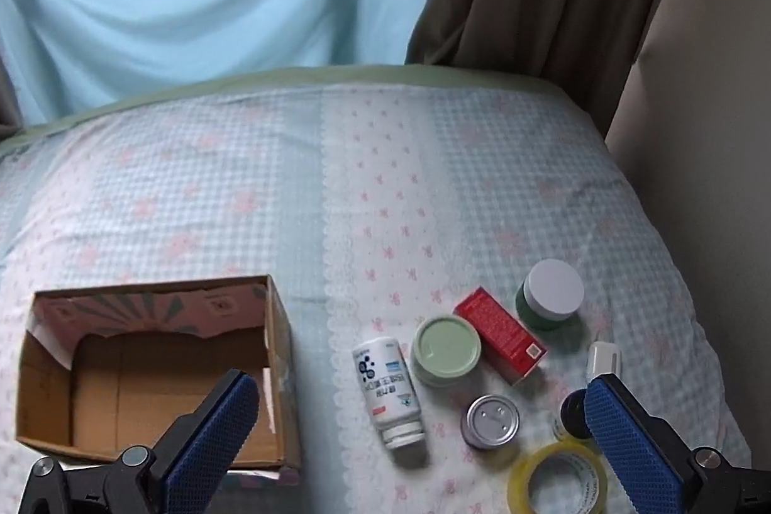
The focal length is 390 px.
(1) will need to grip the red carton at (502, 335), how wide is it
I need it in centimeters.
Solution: 4.5 cm wide.
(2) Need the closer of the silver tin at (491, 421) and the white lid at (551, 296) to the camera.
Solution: The silver tin.
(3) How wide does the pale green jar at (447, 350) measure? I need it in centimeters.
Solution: Just about 7.0 cm.
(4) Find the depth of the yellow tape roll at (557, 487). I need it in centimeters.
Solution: Looks like 33.5 cm.
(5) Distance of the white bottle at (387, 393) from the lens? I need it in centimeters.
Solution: Depth: 33.9 cm.
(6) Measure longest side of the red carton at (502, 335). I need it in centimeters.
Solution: My estimate is 10.4 cm.
